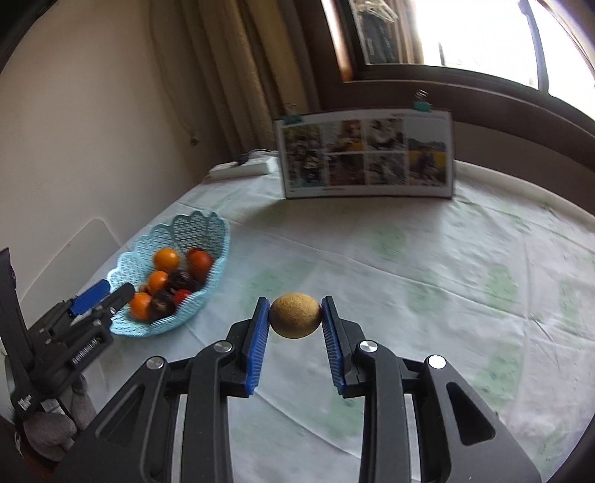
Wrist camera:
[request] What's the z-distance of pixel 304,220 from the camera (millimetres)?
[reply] 342
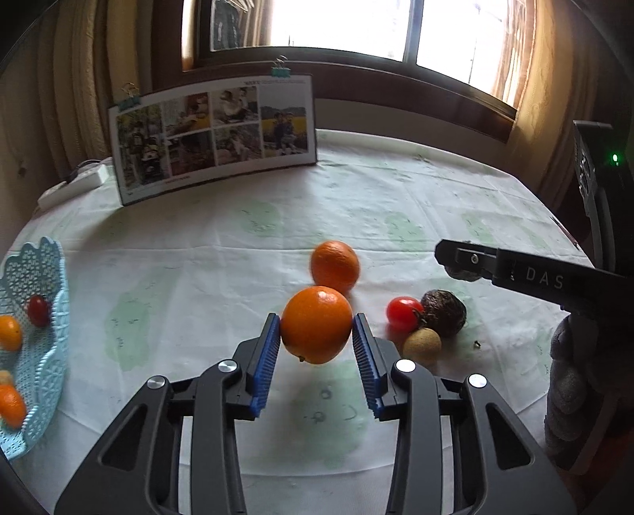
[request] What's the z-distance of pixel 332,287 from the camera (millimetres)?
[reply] 170
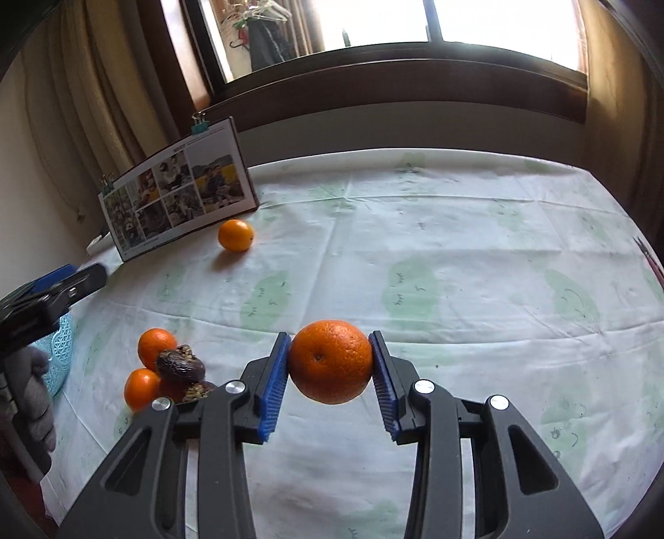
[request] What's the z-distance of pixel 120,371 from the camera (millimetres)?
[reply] 191
